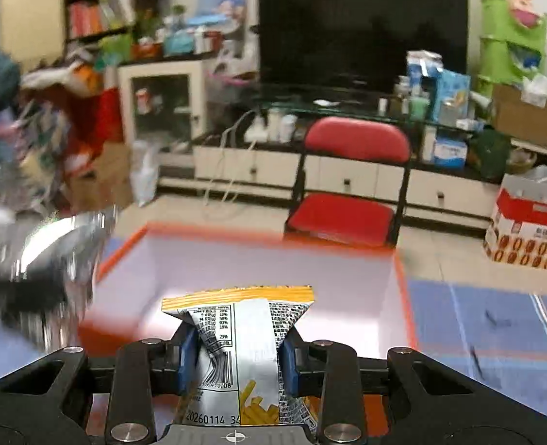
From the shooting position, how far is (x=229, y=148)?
1559 mm

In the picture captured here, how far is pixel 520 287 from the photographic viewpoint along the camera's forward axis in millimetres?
1130

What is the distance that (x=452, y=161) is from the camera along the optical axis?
4.435 feet

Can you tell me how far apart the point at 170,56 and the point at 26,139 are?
0.784 m

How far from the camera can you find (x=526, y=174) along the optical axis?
130.2 centimetres

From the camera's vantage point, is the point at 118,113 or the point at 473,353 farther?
the point at 118,113

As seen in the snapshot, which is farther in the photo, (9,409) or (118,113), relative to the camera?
(118,113)

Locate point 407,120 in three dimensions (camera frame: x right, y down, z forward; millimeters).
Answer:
(550, -415, 1365)

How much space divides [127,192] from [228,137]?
1.787 ft

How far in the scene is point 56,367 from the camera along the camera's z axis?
7.3cm

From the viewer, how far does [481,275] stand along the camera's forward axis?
1.203m

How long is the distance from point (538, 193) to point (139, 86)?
76.30 inches

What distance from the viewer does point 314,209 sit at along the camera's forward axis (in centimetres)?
102.3

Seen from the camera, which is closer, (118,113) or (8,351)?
(8,351)

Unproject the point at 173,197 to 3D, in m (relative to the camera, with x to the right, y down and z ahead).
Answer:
(-0.486, -0.126, 1.721)

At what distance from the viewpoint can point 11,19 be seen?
1.606 meters

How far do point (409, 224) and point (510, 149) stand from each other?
1.839ft
